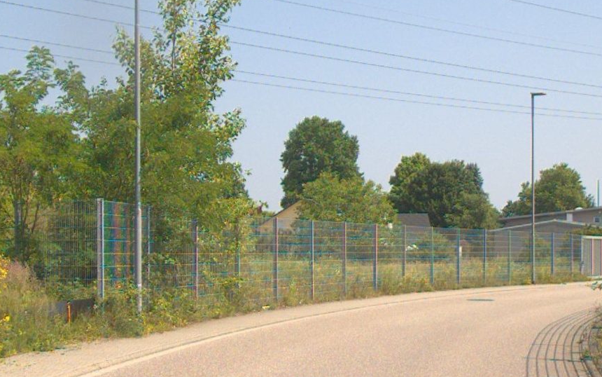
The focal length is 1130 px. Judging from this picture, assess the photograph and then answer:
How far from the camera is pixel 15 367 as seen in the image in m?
13.4

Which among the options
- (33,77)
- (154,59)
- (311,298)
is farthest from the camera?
(311,298)

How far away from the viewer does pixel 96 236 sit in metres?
19.9

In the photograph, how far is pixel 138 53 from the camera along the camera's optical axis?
19285mm

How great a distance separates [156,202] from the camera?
817 inches

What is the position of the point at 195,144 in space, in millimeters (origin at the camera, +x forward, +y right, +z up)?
(20329, -1893, 761)

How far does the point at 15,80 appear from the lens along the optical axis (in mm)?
21406

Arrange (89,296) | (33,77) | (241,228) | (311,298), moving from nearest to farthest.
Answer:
1. (89,296)
2. (33,77)
3. (241,228)
4. (311,298)

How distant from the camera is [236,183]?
24864 mm

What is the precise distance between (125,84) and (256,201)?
3.73 meters

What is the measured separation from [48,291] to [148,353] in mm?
3949

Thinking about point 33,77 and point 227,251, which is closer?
point 33,77

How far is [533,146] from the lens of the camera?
155ft

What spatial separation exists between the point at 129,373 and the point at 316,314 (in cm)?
1198

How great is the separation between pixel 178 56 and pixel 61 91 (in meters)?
4.77

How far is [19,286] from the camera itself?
54.4 ft

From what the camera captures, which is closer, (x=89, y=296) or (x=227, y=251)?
(x=89, y=296)

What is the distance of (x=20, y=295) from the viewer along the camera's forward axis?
52.4 ft

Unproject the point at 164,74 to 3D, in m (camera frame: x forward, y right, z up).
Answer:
(24.06, -2.90, 2.29)

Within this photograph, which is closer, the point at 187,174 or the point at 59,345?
the point at 59,345

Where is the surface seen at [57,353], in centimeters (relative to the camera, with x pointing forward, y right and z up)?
(1513, -328, -211)

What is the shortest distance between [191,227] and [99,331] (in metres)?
5.83

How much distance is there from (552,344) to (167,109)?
782cm
